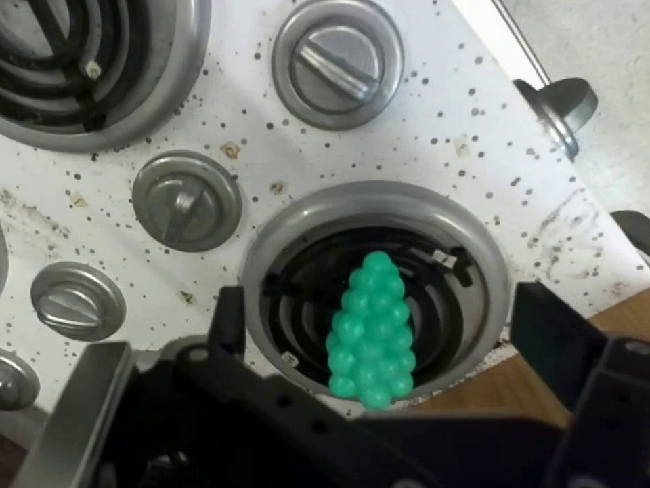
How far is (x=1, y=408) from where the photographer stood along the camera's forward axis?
310 mm

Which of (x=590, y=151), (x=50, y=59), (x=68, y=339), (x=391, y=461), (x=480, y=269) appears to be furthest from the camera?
(x=590, y=151)

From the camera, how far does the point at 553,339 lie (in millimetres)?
137

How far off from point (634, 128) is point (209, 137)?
0.778m

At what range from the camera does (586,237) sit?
9.44 inches

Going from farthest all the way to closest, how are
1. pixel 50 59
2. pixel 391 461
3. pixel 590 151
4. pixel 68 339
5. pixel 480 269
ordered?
pixel 590 151 → pixel 68 339 → pixel 480 269 → pixel 50 59 → pixel 391 461

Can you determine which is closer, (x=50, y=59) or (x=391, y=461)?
(x=391, y=461)

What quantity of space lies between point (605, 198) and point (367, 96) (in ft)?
2.539

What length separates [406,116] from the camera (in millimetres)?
218

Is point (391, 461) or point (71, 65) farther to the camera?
point (71, 65)

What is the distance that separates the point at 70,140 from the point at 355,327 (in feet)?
0.510

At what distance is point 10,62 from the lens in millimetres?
204

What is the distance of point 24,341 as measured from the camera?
0.294 m

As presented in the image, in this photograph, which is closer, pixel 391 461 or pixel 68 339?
pixel 391 461

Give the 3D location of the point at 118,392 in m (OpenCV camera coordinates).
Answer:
(-0.040, 0.029, 0.094)

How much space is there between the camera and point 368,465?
7.4 centimetres

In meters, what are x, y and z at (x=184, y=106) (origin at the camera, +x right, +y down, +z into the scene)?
(-0.064, -0.062, 0.221)

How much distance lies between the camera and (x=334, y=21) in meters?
0.199

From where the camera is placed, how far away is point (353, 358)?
0.221 m

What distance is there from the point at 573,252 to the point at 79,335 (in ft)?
0.871

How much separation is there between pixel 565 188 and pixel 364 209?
0.292 ft

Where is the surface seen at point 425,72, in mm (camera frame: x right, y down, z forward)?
(41, -71, 209)

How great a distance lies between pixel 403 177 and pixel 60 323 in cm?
19.7
